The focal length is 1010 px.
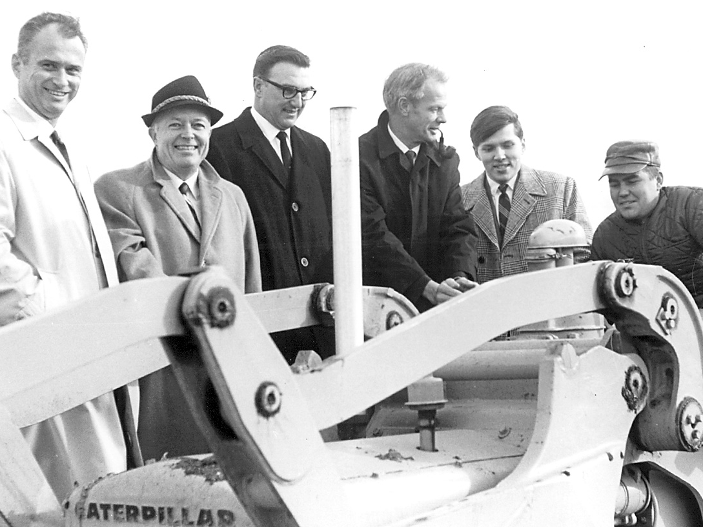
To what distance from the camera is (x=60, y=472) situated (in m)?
2.64

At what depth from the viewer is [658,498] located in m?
2.53

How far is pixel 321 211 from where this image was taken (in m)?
3.57

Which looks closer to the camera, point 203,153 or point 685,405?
point 685,405

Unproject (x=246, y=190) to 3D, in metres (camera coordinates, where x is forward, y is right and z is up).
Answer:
(3.44, -0.36, 0.25)

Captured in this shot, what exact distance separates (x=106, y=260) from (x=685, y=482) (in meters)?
1.64

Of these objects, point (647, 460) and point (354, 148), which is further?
point (647, 460)

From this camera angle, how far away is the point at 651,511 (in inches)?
96.9

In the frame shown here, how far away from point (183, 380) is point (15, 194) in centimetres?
136

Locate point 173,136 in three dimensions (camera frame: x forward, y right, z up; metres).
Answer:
(3.08, -0.54, 0.39)

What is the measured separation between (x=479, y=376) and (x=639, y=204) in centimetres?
135

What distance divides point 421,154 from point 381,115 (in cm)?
22

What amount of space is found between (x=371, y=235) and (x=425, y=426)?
1.49 m

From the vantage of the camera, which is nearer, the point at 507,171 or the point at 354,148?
the point at 354,148

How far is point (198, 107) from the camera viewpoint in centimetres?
310

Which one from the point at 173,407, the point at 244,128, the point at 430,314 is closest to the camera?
the point at 430,314

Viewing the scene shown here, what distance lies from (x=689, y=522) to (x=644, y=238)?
4.35 ft

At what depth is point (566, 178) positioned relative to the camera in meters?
4.20

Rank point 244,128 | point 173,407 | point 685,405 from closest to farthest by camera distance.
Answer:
point 685,405
point 173,407
point 244,128

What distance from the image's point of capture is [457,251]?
3.81 m

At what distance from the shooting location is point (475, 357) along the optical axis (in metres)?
2.66

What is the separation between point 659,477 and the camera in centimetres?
255

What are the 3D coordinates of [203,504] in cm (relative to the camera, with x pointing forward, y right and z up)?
(179, -26, -43)
